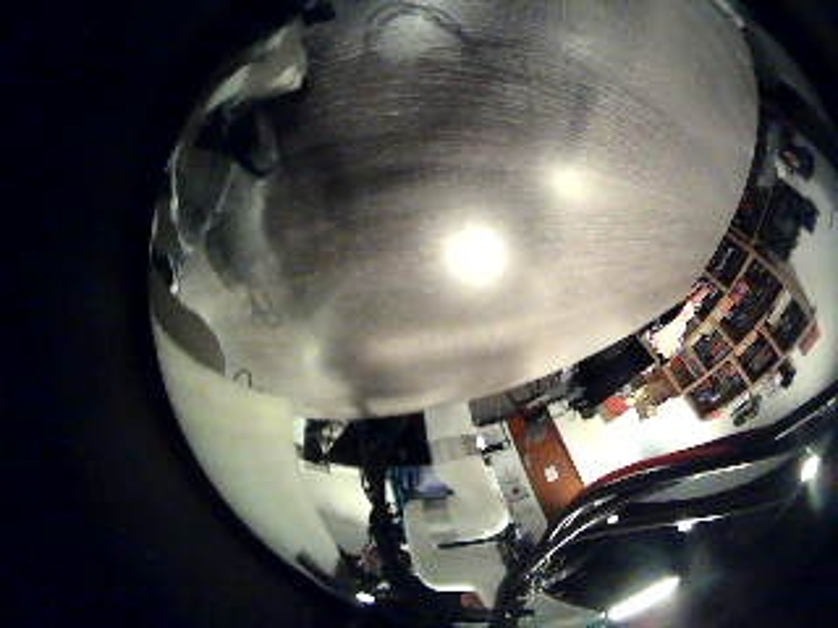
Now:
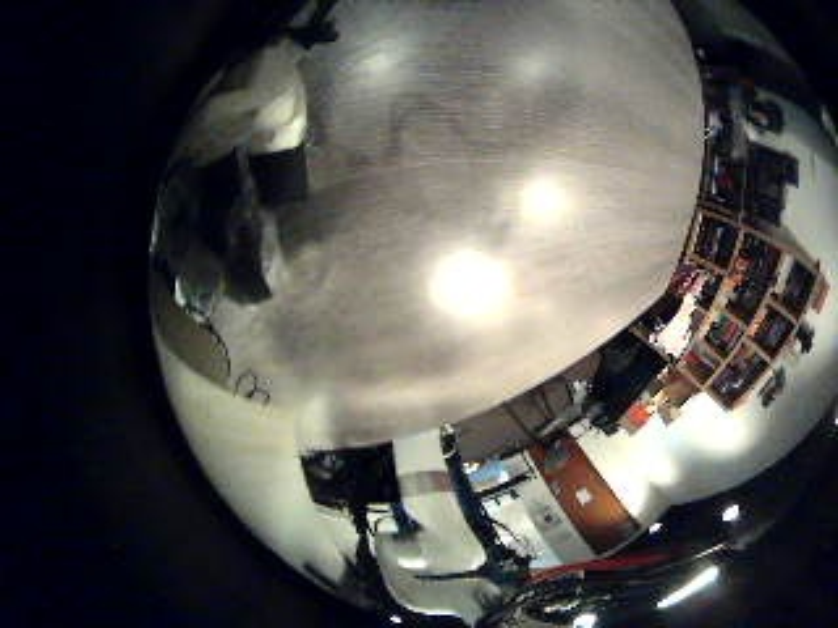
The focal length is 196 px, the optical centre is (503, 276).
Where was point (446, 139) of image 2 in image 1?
[625, 161]
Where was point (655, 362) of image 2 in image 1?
[643, 358]
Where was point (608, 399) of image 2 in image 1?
[591, 384]
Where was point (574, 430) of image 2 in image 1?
[553, 408]
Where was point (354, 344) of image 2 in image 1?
[468, 325]
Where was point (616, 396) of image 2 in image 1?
[599, 383]
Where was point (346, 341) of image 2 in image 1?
[461, 323]
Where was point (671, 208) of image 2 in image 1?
[711, 235]
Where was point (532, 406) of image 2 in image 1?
hidden
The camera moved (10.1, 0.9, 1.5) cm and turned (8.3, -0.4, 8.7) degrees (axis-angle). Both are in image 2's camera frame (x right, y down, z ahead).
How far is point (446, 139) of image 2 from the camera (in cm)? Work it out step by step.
In image 1: (625, 161)
Lens distortion: too large to triangulate
Depth: about 9.7 cm
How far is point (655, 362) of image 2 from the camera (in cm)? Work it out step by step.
In image 1: (643, 358)
Lens distortion: too large to triangulate
Depth: about 170.5 cm
